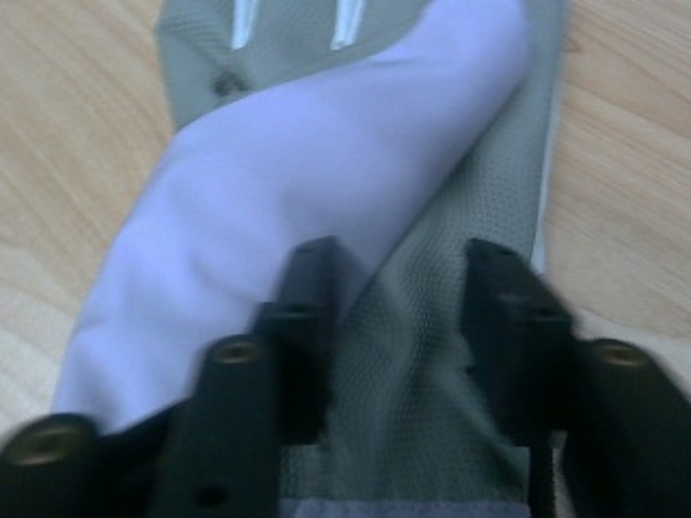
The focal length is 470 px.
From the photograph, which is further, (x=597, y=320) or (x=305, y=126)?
(x=597, y=320)

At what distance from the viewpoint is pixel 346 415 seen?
9.3 centimetres

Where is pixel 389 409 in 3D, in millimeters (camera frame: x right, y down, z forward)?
(9, 30, 93)

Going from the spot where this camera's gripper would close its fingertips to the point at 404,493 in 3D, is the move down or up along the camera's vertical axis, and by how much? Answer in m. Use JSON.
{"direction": "down", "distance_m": 0.038}

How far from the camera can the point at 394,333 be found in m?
0.098

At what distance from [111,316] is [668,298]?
0.420 feet

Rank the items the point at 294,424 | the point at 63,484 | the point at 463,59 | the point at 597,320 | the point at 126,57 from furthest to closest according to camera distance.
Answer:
the point at 126,57
the point at 597,320
the point at 463,59
the point at 294,424
the point at 63,484

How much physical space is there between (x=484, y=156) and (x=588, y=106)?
6.0 centimetres

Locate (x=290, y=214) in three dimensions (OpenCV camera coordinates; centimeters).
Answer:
(-1.0, -0.8, 8.7)

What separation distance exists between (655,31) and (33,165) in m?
0.202

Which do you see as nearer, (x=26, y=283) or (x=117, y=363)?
(x=117, y=363)

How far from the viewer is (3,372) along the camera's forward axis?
0.404 feet

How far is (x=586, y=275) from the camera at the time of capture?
0.121m

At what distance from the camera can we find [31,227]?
138mm

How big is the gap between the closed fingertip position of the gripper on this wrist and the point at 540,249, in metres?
0.042

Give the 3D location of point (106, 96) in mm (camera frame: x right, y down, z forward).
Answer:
(-78, -53, 154)

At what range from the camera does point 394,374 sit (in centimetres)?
9.5

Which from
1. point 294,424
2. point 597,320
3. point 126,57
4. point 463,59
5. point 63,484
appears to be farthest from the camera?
point 126,57

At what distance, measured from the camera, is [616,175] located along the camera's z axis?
130mm

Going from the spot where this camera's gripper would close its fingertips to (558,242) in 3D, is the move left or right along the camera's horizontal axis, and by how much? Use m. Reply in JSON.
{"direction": "right", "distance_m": 0.046}

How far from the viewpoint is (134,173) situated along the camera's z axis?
0.142 meters

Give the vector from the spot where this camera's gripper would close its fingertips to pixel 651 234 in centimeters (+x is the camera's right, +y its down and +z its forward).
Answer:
(7.1, -1.3, 1.1)

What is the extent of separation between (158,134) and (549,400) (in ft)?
0.432

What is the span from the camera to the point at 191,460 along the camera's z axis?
0.166 ft

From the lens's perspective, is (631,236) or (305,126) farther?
(631,236)

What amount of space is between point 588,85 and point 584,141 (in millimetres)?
21

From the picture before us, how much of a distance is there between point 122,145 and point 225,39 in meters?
0.048
